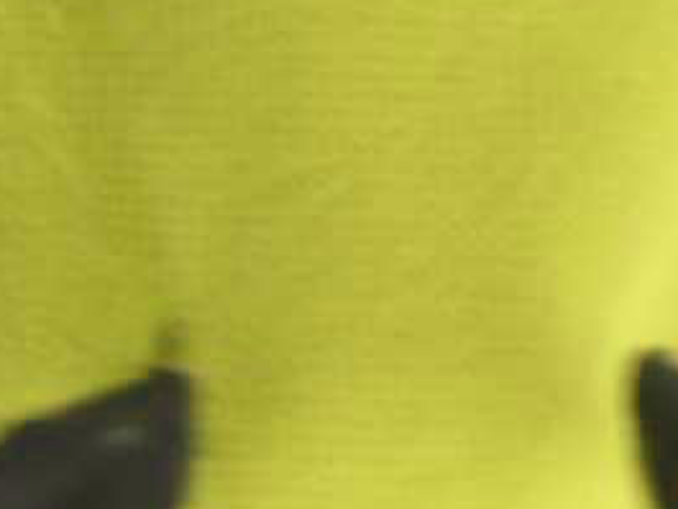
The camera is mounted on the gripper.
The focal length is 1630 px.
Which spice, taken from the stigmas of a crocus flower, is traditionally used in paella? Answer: Saffron
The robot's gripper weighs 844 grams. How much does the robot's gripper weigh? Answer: The gripper weighs 844 grams.
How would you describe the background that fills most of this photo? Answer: It is a plain, blurry yellow-green surface with faint fine lines, like fabric.
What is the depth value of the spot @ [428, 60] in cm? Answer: 16.9 centimetres
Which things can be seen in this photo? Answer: Two dark gripper tips and a yellow-green, cloth-like surface are in view.
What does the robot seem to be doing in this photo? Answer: Moving close to a cloth-like surface
